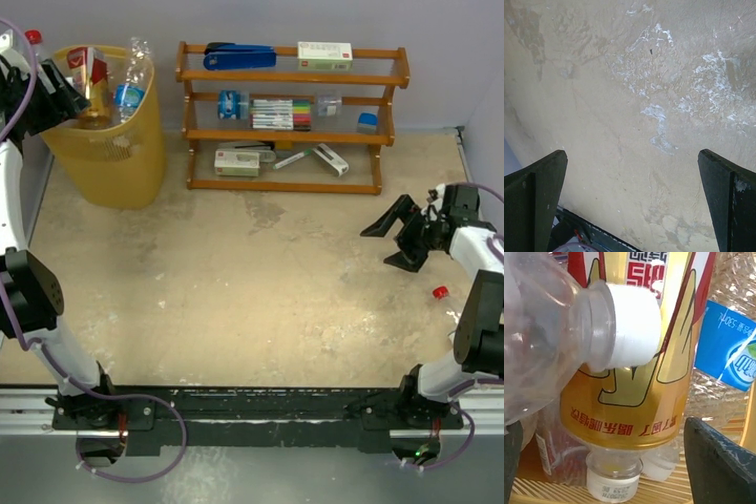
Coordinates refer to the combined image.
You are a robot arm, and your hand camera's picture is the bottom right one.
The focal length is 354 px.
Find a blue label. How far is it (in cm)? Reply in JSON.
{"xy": [738, 342], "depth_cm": 20.1}
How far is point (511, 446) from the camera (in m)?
0.131
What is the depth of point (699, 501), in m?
0.122
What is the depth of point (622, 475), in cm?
18.5
